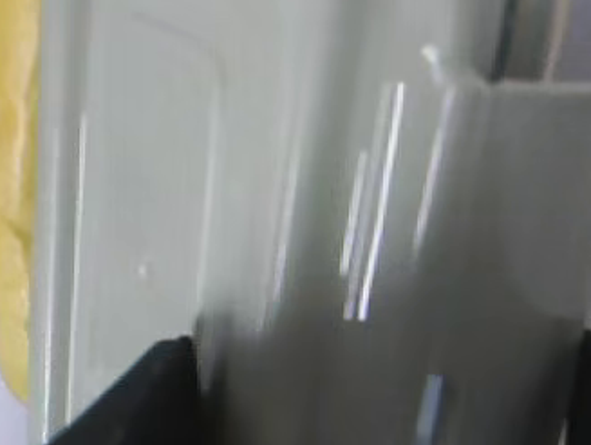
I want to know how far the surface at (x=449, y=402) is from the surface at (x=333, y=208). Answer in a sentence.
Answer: The surface at (x=449, y=402) and the surface at (x=333, y=208) sit about 2.5 cm from each other.
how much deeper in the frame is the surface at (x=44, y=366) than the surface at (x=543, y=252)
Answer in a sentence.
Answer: The surface at (x=44, y=366) is more remote from the camera than the surface at (x=543, y=252) by 7.6 cm.
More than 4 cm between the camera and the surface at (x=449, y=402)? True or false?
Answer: True
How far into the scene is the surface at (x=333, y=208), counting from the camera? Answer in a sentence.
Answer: The range from the camera to the surface at (x=333, y=208) is 9.3 cm.
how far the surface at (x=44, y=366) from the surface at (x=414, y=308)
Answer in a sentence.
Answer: Going straight from the surface at (x=44, y=366) to the surface at (x=414, y=308) covers 9.8 cm.
